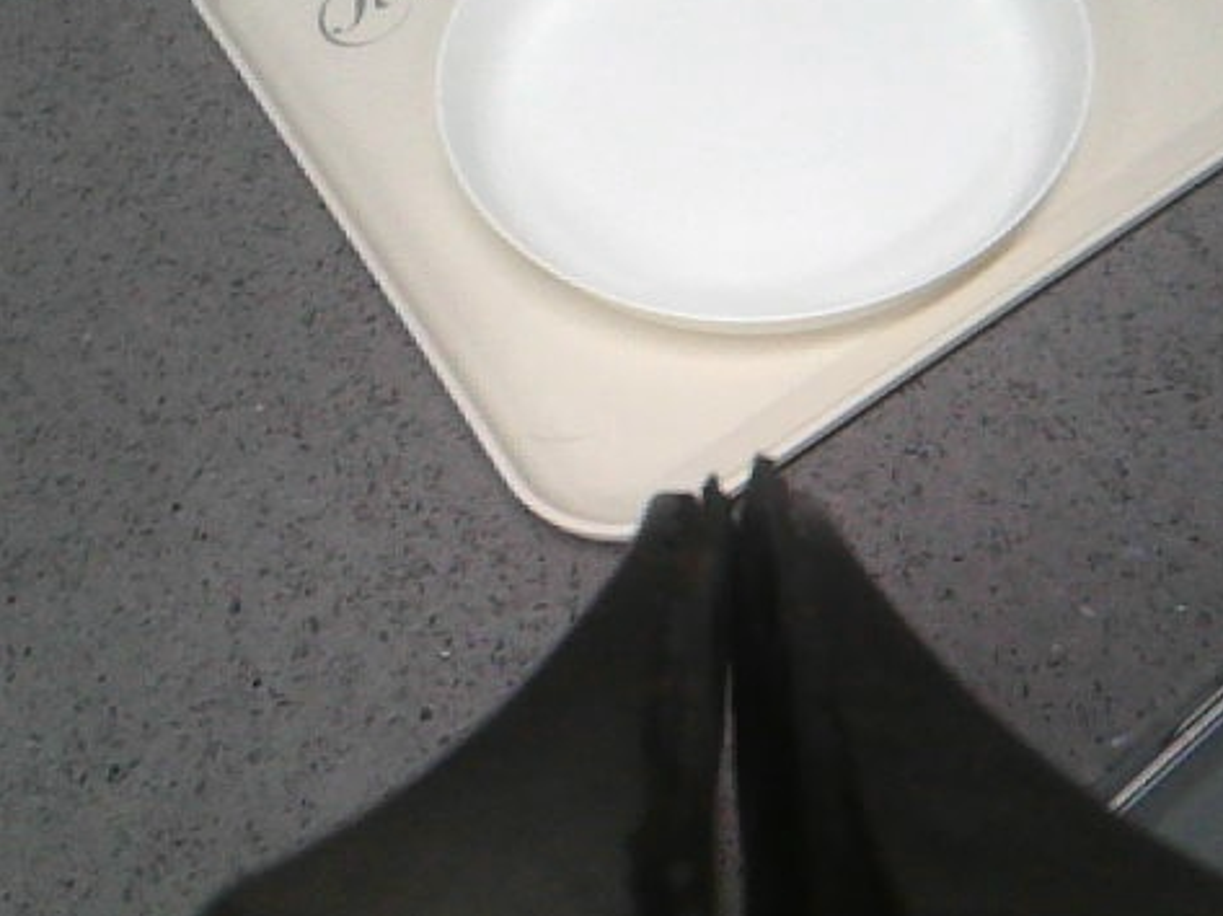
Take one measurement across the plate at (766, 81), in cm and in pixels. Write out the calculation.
True size ≈ 18.1 cm
Edge pixels: (438, 81), (1089, 81)
Size in pixels = 1089 - 438 = 651 px
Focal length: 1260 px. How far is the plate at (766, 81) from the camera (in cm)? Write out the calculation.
Distance = focal length × true size / size in pixels = 1260 × 18.1 / 651 = 35.0 cm
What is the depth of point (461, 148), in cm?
34.6
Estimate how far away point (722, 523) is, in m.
0.113
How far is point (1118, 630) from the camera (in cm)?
27.7
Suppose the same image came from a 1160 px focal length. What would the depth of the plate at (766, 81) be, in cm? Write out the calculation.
Distance = focal length × true size / size in pixels = 1160 × 18.1 / 651 = 32.3 cm
